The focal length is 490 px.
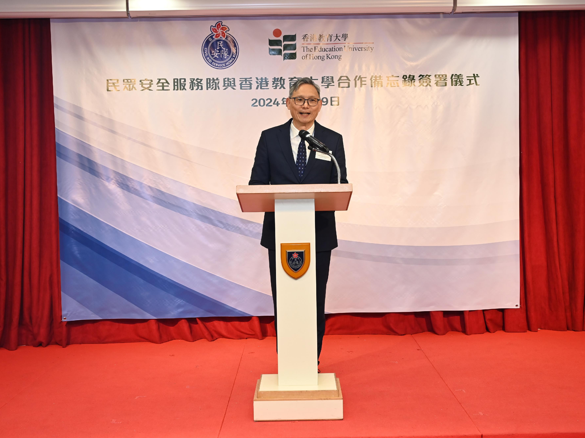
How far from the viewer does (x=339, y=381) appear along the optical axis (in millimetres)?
2522

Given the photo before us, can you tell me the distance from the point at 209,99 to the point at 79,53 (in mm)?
1052

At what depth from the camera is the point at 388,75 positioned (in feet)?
12.5

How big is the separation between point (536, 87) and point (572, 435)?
2700 mm

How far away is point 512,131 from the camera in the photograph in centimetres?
384

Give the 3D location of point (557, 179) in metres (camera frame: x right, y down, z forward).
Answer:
(2.09, -0.31, 3.89)

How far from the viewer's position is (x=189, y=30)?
3790mm

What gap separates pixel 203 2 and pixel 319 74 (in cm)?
100

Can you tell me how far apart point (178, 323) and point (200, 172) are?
3.94ft

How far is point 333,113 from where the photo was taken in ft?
12.5

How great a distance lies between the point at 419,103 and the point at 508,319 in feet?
6.01

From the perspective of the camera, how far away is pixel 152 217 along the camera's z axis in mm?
3817

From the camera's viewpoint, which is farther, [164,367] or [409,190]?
[409,190]

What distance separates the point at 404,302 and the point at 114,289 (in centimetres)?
227

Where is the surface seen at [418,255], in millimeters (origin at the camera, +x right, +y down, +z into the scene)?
(983, 288, 3865)

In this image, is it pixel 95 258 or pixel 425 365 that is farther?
pixel 95 258

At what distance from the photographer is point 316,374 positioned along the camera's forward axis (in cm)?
236

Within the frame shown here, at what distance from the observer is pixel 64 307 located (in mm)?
3793

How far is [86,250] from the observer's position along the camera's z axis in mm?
3806

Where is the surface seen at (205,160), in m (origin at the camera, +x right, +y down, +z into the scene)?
(-0.67, -0.45, 3.79)

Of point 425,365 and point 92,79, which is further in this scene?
point 92,79
